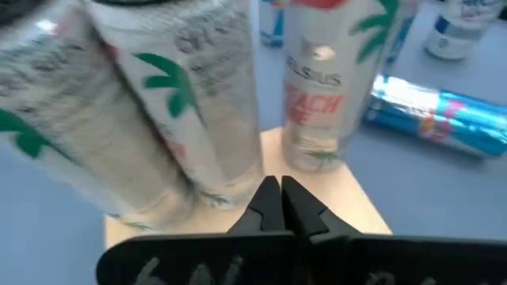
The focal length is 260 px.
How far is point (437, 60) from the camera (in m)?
0.35
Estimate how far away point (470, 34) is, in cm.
30.8
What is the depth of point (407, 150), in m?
0.28
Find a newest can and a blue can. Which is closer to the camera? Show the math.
Newest can: at (337, 28), depth: about 10.9 cm
Blue can: at (451, 119), depth: about 23.9 cm
Compare the depths: 10.9 < 23.9
Closer to the camera: newest can
